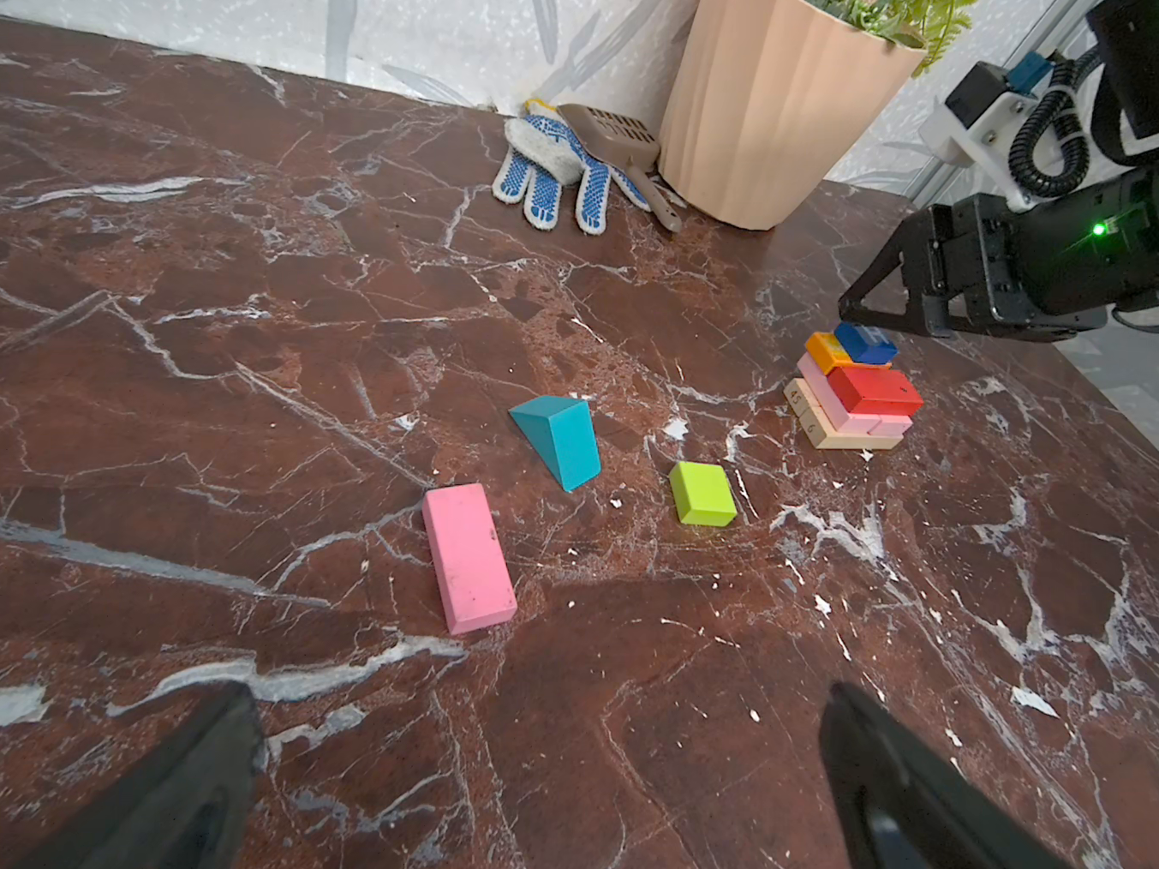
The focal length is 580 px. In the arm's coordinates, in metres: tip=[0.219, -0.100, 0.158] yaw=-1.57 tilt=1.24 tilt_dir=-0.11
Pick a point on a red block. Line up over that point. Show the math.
Red block: pixel (878, 392)
Where the gripper would land: (401, 855)
Gap right in the picture ≈ 0.281 m
Gap up in the picture ≈ 0.238 m
Picture right, in the arm's axes = (cos(yaw), sin(yaw)) = (cos(-1.57), sin(-1.57)) = (0.001, -1.000)
Picture up, in the arm's axes = (-sin(yaw), cos(yaw)) = (1.000, 0.001)
Move = gap right × picture right + gap up × picture up = 0.281 × (0.001, -1.000) + 0.238 × (1.000, 0.001) = (0.238, -0.281) m
New position = tip + move = (0.219, -0.100) + (0.238, -0.281) = (0.457, -0.381) m
Length of the move = √(0.238² + (-0.281)²) = 0.368 m
Lined up to begin with (within 0.02 m)? 0.368 ≥ 0.02, so no
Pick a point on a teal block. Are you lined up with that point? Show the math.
Teal block: pixel (552, 421)
Where the gripper would land: (401, 855)
Gap right in the picture ≈ 0.050 m
Gap up in the picture ≈ 0.173 m
Picture right, in the arm's axes = (cos(yaw), sin(yaw)) = (cos(-1.57), sin(-1.57)) = (0.001, -1.000)
Picture up, in the arm's axes = (-sin(yaw), cos(yaw)) = (1.000, 0.001)
Move = gap right × picture right + gap up × picture up = 0.050 × (0.001, -1.000) + 0.173 × (1.000, 0.001) = (0.173, -0.050) m
New position = tip + move = (0.219, -0.100) + (0.173, -0.050) = (0.392, -0.150) m
Length of the move = √(0.173² + (-0.050)²) = 0.180 m
Lined up (within 0.02 m)? 0.180 ≥ 0.02, so no
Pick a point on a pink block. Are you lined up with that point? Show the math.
Pink block: pixel (472, 574)
Where the gripper would land: (401, 855)
Gap right in the picture ≈ 0.015 m
Gap up in the picture ≈ 0.092 m
Picture right, in the arm's axes = (cos(yaw), sin(yaw)) = (cos(-1.57), sin(-1.57)) = (0.001, -1.000)
Picture up, in the arm's axes = (-sin(yaw), cos(yaw)) = (1.000, 0.001)
Move = gap right × picture right + gap up × picture up = 0.015 × (0.001, -1.000) + 0.092 × (1.000, 0.001) = (0.092, -0.015) m
New position = tip + move = (0.219, -0.100) + (0.092, -0.015) = (0.311, -0.115) m
Length of the move = √(0.092² + (-0.015)²) = 0.093 m
Lined up (within 0.02 m)? 0.093 ≥ 0.02, so no
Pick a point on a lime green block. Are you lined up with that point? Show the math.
Lime green block: pixel (701, 488)
Where the gripper would land: (401, 855)
Gap right in the picture ≈ 0.143 m
Gap up in the picture ≈ 0.158 m
Picture right, in the arm's axes = (cos(yaw), sin(yaw)) = (cos(-1.57), sin(-1.57)) = (0.001, -1.000)
Picture up, in the arm's axes = (-sin(yaw), cos(yaw)) = (1.000, 0.001)
Move = gap right × picture right + gap up × picture up = 0.143 × (0.001, -1.000) + 0.158 × (1.000, 0.001) = (0.158, -0.143) m
New position = tip + move = (0.219, -0.100) + (0.158, -0.143) = (0.377, -0.243) m
Length of the move = √(0.158² + (-0.143)²) = 0.213 m
Lined up (within 0.02 m)? 0.213 ≥ 0.02, so no
